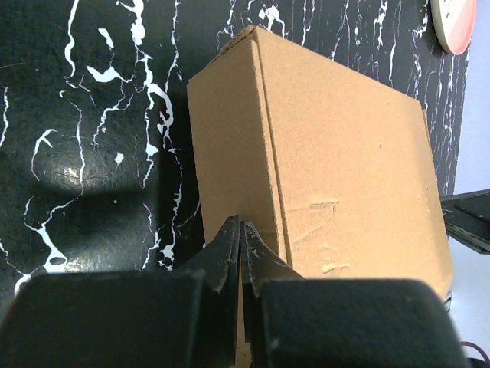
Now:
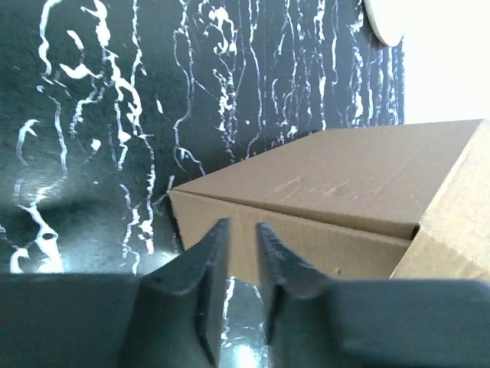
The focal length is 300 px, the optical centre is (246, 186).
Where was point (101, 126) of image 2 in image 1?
[127, 137]
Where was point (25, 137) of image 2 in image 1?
[39, 148]
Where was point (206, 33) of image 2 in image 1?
hidden
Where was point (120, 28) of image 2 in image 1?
[158, 27]
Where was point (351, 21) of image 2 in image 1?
[414, 25]
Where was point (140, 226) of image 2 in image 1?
[162, 251]
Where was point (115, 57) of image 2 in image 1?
[149, 58]
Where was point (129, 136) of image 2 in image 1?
[156, 150]
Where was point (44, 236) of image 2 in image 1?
[52, 260]
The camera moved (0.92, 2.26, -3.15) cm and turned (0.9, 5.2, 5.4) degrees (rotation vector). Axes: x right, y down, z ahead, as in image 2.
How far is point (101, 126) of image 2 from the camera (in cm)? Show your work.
Same point in image 1: (127, 137)
Lens distortion: small
Without the rotation = (127, 137) rotated by (-0.9, -5.2, -5.4) degrees = (90, 153)
Disparity in y = 153 - 126 = 27 px
Pixels from centre = 153 - 186 = -33 px
Depth = (focal length * move down - pixels from centre * move ahead) / disparity = (300 * 2.26 - (-33) * (-3.15)) / 27 = (678 - 103.95) / 27 = 574.05 / 27 = 21.3 cm
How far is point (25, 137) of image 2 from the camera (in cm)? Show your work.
Same point in image 1: (39, 148)
Lens distortion: small
Without the rotation = (39, 148) rotated by (-0.9, -5.2, -5.4) degrees = (-6, 173)
Disparity in y = 173 - 137 = 36 px
Pixels from centre = 173 - 186 = -13 px
Depth = (focal length * move down - pixels from centre * move ahead) / disparity = (300 * 2.26 - (-13) * (-3.15)) / 36 = (678 - 40.95) / 36 = 637.05 / 36 = 17.7 cm
